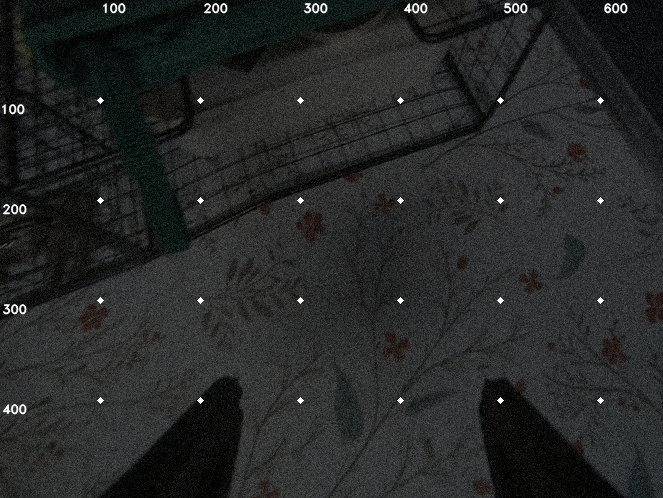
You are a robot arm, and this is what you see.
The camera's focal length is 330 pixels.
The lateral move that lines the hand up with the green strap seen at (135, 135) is 79 mm left.
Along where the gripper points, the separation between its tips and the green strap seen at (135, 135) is 49 mm.
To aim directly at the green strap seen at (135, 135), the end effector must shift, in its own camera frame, up.
